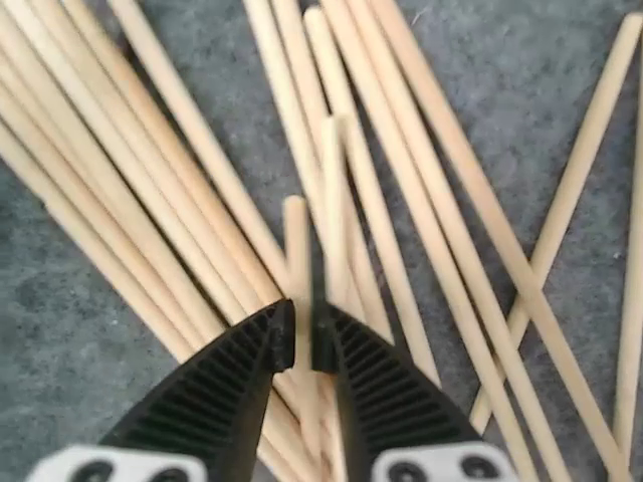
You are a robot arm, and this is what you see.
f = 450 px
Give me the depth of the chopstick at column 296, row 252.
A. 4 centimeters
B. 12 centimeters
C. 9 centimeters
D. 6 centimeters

B

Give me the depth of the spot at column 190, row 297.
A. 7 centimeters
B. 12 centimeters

B

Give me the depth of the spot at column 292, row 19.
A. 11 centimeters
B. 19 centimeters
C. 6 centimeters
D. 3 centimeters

A

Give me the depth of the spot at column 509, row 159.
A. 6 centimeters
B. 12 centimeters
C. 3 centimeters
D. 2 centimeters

B

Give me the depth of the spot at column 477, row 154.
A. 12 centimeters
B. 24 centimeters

A

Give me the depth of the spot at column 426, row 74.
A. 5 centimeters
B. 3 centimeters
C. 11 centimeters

C

